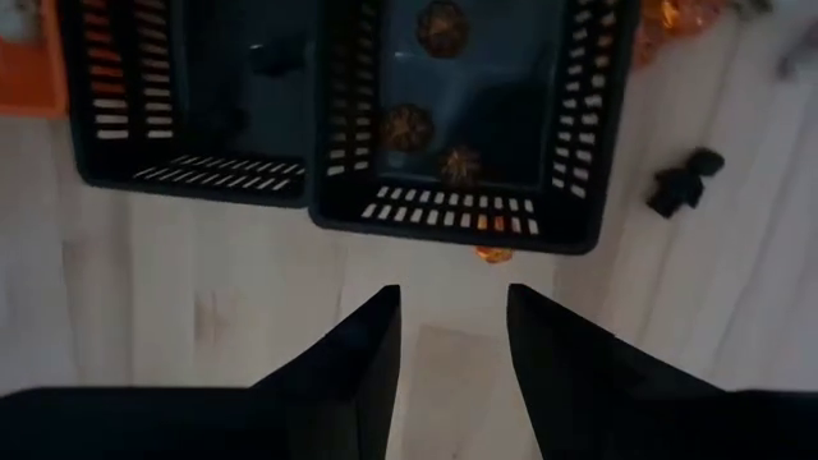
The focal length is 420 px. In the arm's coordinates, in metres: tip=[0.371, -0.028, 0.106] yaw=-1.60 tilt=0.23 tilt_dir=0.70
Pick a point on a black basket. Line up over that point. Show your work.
Black basket: pixel (552, 44)
Where the gripper would land: (461, 253)
Error right in the picture ~ 0.037 m
Error up in the picture ~ 0.087 m
Picture right, in the arm's axes = (cos(yaw), sin(yaw)) = (cos(-1.60), sin(-1.60)) = (-0.029, -1.000)
Picture up, in the arm's axes = (-sin(yaw), cos(yaw)) = (1.000, -0.029)
Move = error right * picture right + error up * picture up = 0.037 * (-0.029, -1.000) + 0.087 * (1.000, -0.029) = (0.086, -0.040) m
New position = tip + move = (0.371, -0.028) + (0.086, -0.040) = (0.457, -0.068) m
Distance to move = sqrt(0.086**2 + (-0.040)**2) = 0.095 m
Lined up before moving (within 0.02 m)? 0.095 >= 0.02, so no
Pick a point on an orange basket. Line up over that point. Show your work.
Orange basket: pixel (27, 90)
Where the gripper would land: (461, 253)
Error right in the picture ~ -0.193 m
Error up in the picture ~ 0.066 m
Picture right, in the arm's axes = (cos(yaw), sin(yaw)) = (cos(-1.60), sin(-1.60)) = (-0.029, -1.000)
Picture up, in the arm's axes = (-sin(yaw), cos(yaw)) = (1.000, -0.029)
Move = error right * picture right + error up * picture up = -0.193 * (-0.029, -1.000) + 0.066 * (1.000, -0.029) = (0.072, 0.191) m
New position = tip + move = (0.371, -0.028) + (0.072, 0.191) = (0.443, 0.163) m
Distance to move = sqrt(0.072**2 + 0.191**2) = 0.204 m
Lined up before moving (within 0.02 m)? 0.204 >= 0.02, so no
